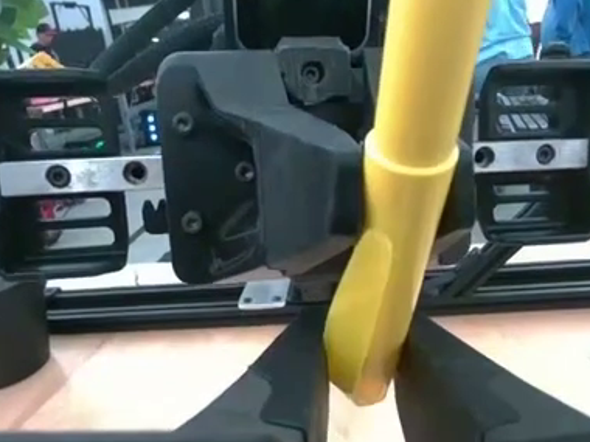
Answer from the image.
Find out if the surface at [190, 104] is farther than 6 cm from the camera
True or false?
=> true
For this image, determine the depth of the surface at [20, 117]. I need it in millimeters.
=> about 146 mm
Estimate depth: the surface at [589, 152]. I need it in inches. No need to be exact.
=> about 6 in
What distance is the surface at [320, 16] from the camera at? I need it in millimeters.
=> about 163 mm
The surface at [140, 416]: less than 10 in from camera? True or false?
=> false
